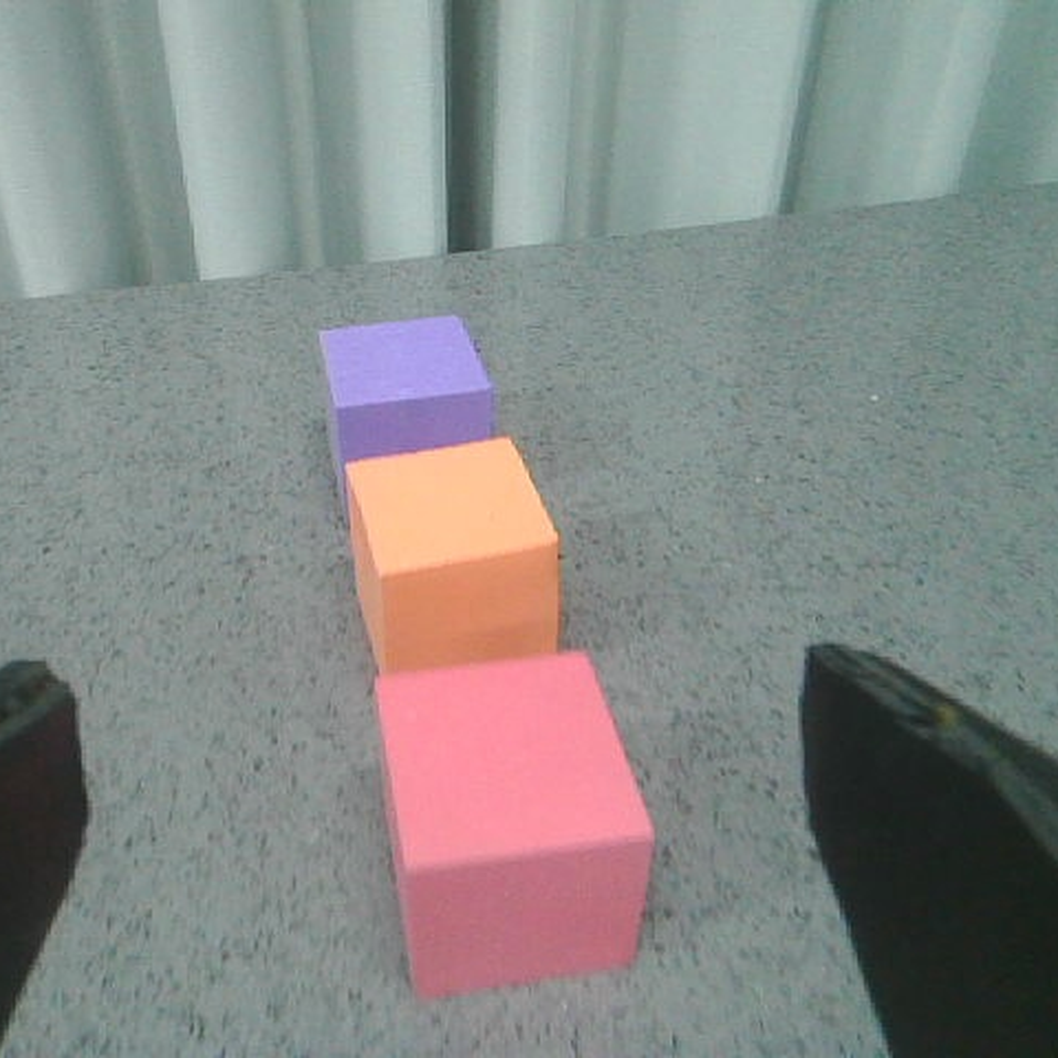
Give the depth of the purple cube seen at (406, 380) relative to the camera. (Unit: centimeters) Number only.
=> 41.7
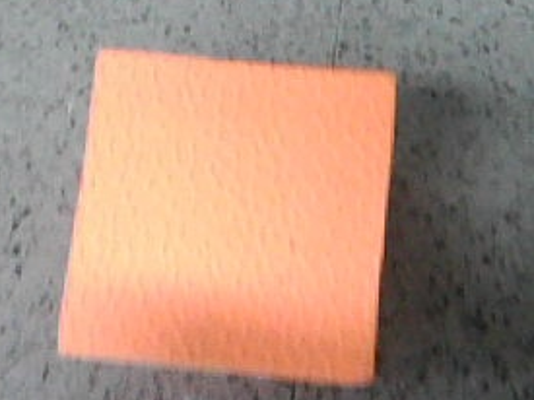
Give the depth of the orange block seen at (237, 175) relative to the camera. (Unit: centimeters) Number only.
=> 18.7
